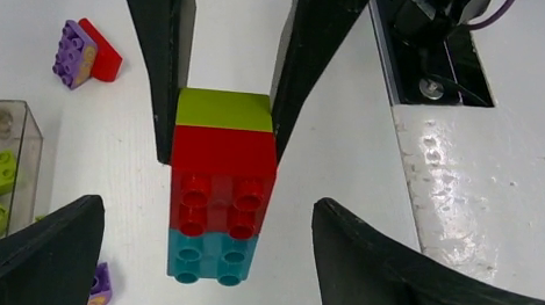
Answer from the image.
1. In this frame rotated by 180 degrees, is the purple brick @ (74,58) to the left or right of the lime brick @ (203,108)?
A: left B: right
B
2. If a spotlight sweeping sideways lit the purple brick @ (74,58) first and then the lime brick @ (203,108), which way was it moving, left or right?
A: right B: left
A
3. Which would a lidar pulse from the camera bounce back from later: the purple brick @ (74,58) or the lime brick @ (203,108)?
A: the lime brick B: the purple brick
B
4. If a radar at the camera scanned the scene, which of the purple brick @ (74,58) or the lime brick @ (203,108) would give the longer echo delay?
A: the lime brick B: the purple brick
B
